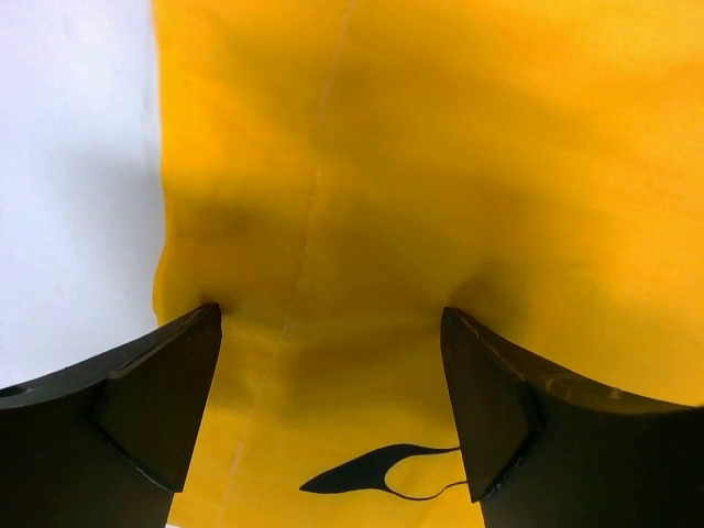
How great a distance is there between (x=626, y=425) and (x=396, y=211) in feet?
0.298

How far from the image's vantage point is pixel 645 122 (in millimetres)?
113

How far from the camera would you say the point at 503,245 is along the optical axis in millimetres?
133

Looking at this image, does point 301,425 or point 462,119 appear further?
point 301,425

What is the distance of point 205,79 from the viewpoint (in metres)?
0.121

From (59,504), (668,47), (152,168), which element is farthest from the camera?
(152,168)

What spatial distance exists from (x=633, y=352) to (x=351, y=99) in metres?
0.122

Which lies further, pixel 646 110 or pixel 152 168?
pixel 152 168

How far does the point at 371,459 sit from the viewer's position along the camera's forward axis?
0.580 feet

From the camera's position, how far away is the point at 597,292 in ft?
0.446

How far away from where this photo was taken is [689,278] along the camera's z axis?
0.130 meters

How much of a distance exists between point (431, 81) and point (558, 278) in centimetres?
7.2

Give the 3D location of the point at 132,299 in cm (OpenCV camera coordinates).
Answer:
(-7.9, 1.2, 16.1)

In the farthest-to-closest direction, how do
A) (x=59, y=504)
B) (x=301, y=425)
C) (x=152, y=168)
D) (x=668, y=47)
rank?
(x=301, y=425) > (x=152, y=168) > (x=668, y=47) > (x=59, y=504)

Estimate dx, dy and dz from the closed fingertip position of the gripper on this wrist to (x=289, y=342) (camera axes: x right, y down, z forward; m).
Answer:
(-0.014, 0.010, 0.005)

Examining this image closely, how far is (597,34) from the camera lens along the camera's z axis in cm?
10.5

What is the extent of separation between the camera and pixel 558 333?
14.3cm

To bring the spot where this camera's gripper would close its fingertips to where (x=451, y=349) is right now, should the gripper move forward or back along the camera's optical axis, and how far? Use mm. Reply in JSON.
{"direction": "back", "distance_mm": 18}

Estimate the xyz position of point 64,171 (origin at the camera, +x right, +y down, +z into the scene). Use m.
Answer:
(-0.091, -0.032, 0.140)

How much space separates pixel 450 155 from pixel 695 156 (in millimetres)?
65

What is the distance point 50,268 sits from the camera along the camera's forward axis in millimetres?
159

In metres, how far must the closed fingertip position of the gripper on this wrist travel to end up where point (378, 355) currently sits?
0.024

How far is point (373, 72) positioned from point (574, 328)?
0.338 feet

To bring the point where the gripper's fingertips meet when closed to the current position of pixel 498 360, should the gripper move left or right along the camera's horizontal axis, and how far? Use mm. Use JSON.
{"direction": "right", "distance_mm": 39}

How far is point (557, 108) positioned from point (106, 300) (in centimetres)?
16.4

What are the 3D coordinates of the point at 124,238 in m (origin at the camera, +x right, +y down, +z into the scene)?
(-0.076, -0.010, 0.149)

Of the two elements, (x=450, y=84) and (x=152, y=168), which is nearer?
(x=450, y=84)
